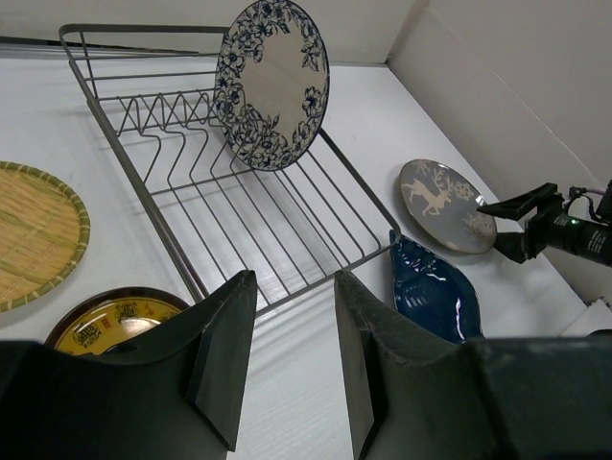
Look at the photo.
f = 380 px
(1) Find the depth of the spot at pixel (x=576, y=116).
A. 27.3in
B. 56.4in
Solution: A
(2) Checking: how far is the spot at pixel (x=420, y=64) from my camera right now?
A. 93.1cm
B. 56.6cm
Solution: A
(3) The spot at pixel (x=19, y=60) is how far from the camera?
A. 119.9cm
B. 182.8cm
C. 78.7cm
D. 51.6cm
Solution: D
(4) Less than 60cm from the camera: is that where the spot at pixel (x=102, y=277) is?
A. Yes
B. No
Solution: A
